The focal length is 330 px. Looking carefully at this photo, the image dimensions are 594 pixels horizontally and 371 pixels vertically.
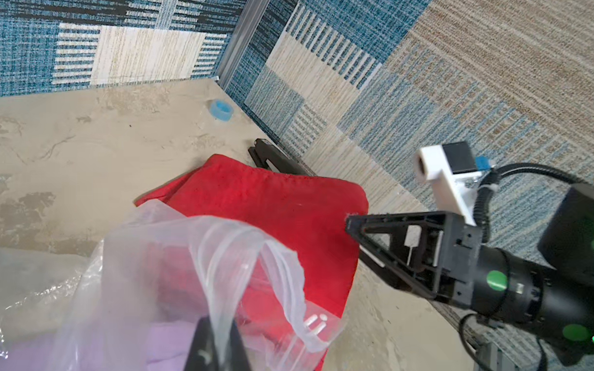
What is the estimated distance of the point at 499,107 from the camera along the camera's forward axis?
1.955 ft

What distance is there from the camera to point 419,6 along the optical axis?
0.607 meters

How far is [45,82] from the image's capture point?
44.6cm

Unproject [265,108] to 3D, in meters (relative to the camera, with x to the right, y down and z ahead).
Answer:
(-0.085, -0.183, 0.818)

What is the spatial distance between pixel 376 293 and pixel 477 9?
0.453 metres

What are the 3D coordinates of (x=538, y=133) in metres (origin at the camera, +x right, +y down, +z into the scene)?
(0.347, -0.078, 0.584)

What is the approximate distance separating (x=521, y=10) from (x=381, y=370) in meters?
0.522

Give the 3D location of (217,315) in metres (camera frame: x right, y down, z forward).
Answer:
(-0.022, 0.033, 0.091)

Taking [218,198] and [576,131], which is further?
[576,131]

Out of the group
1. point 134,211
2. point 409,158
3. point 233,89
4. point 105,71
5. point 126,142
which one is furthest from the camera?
point 233,89

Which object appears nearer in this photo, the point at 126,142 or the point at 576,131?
the point at 126,142

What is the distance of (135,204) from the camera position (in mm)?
422

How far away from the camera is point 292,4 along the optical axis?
711mm

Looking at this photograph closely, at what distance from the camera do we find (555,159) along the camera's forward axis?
0.584 meters

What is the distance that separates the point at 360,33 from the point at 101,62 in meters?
0.498

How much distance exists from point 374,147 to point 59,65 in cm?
60.1

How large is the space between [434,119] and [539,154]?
14.3 centimetres

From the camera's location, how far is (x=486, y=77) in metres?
0.593

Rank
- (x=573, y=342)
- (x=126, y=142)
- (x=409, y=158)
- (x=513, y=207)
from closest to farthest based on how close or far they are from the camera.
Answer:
(x=573, y=342), (x=126, y=142), (x=513, y=207), (x=409, y=158)

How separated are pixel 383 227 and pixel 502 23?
1.322ft

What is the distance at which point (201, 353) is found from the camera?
0.259 feet

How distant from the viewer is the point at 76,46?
0.449 metres

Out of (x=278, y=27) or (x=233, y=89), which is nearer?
(x=278, y=27)
